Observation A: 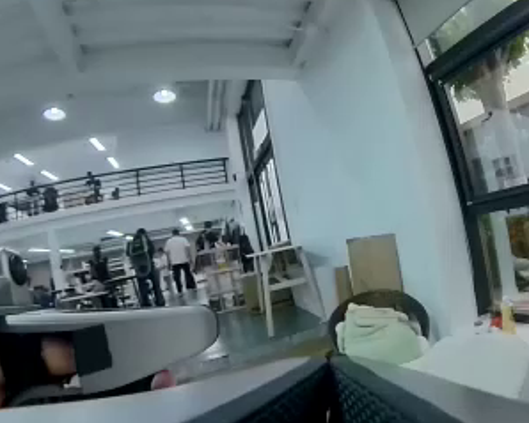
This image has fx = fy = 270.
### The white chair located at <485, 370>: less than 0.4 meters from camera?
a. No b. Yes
a. No

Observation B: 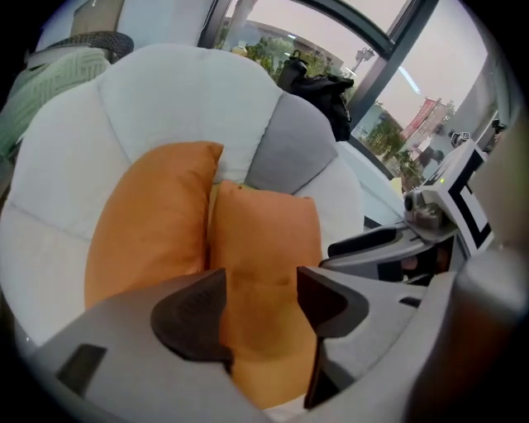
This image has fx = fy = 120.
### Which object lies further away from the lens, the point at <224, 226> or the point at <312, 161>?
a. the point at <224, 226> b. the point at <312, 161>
b. the point at <312, 161>

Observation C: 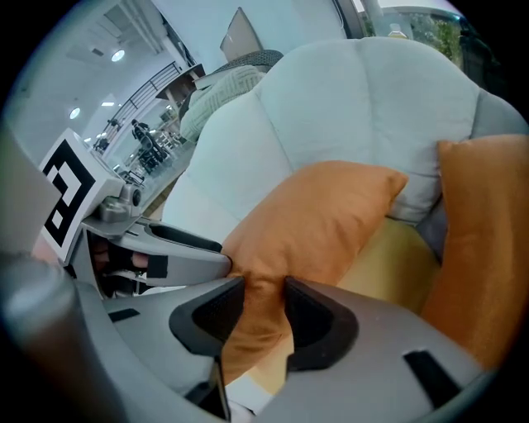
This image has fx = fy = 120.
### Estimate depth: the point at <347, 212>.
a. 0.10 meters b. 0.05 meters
a. 0.10 meters

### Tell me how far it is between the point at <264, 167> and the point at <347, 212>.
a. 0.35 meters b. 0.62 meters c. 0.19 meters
c. 0.19 meters

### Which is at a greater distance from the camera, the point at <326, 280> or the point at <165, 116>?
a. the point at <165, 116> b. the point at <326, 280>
a. the point at <165, 116>

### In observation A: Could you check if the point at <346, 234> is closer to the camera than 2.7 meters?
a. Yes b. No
a. Yes

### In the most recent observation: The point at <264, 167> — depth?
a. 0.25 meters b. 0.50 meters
a. 0.25 meters

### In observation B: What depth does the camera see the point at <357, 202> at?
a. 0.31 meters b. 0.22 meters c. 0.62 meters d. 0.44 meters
a. 0.31 meters

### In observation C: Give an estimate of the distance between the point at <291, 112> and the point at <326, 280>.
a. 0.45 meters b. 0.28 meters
b. 0.28 meters

